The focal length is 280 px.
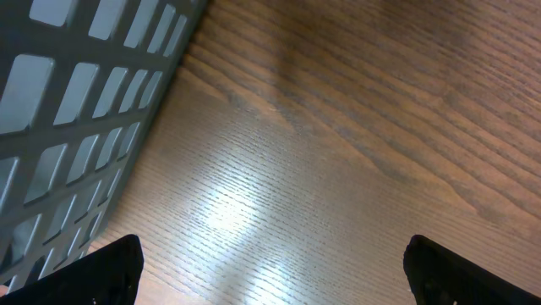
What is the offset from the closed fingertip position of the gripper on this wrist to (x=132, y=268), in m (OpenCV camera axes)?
(-0.045, 0.005, -0.005)

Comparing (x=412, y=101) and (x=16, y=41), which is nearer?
(x=16, y=41)

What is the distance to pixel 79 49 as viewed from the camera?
93 mm

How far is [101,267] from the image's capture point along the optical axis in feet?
0.245

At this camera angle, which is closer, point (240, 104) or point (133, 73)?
point (133, 73)

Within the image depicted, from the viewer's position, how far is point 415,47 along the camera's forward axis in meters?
0.202

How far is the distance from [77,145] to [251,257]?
0.169 metres

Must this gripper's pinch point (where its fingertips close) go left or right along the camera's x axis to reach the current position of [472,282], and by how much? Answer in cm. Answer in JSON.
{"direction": "right", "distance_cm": 4.8}

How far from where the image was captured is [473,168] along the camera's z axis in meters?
0.213

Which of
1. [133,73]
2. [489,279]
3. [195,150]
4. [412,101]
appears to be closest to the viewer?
[489,279]

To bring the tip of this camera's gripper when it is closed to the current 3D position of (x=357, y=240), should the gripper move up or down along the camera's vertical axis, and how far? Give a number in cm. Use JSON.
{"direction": "down", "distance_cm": 4.0}

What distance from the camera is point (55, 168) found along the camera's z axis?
0.378 feet

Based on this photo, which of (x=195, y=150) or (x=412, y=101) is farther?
(x=195, y=150)

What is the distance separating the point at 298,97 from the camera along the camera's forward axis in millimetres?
215

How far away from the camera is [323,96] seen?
0.213 m

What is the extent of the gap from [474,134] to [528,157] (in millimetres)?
45

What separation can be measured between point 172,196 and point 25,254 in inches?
4.54

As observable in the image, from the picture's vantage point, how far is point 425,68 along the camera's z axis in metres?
0.203

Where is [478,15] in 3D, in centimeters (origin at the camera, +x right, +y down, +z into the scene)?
(14.8, -9.8, 19.4)

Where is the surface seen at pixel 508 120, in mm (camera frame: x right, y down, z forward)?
(178, -24, 205)

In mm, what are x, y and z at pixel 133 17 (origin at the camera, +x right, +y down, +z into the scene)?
(-58, -57, 114)

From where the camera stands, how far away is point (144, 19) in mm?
123

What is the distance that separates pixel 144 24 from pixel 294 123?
0.416ft

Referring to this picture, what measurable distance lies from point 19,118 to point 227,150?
0.150 m

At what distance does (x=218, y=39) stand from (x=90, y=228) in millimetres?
168

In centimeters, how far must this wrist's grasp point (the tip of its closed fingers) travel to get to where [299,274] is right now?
16.6

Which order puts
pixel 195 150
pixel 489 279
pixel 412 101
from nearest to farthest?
pixel 489 279 < pixel 412 101 < pixel 195 150
